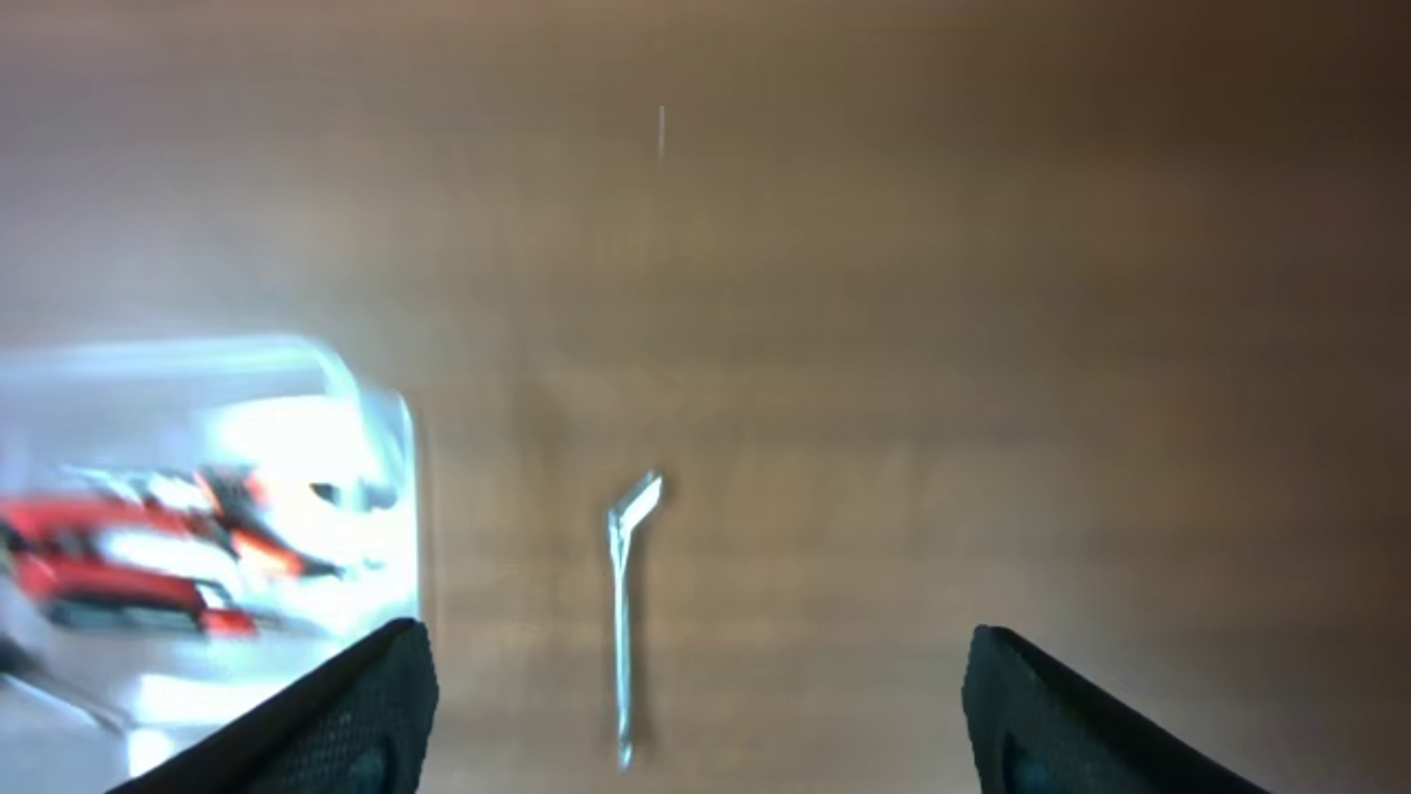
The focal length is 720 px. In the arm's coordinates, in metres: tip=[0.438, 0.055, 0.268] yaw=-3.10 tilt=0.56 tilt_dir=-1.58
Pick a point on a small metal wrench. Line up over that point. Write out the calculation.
Small metal wrench: pixel (633, 508)
Where the gripper would land: (684, 533)
Offset right in the image ≈ -0.027 m
Offset up in the image ≈ 0.012 m
Image right, in the arm's axes = (cos(yaw), sin(yaw)) = (cos(-3.10), sin(-3.10)) = (-0.999, -0.042)
Image up, in the arm's axes = (-sin(yaw), cos(yaw)) = (0.042, -0.999)
Move = offset right · image right + offset up · image up = -0.027 · (-0.999, -0.042) + 0.012 · (0.042, -0.999) = (0.027, -0.011) m
Goal = tip + move = (0.438, 0.055) + (0.027, -0.011) = (0.465, 0.044) m
Distance to move = √(0.027² + (-0.011)²) = 0.029 m
Lined up already (within 0.02 m)? 0.029 ≥ 0.02, so no
